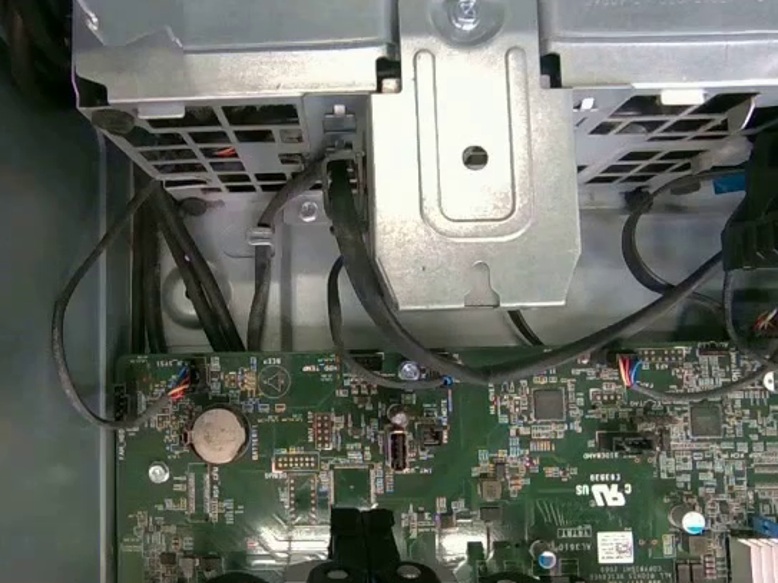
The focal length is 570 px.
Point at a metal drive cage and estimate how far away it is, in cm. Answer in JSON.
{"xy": [470, 133], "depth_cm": 13.5}
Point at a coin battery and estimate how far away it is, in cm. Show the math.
Location: (218, 430)
Edges: (199, 416), (237, 455)
Span in pixels = sqrt((237 - 199)^2 + (455 - 416)^2) = 54 px
True span ≈ 2.0 cm
Depth = focal length * true span / span in pixels = 570 * 2.0 / 54 = 21.1 cm
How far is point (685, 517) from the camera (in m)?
0.199
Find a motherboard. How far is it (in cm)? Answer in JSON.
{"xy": [303, 463], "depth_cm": 21.2}
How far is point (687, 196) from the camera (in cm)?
23.0
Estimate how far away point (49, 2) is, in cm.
13.4
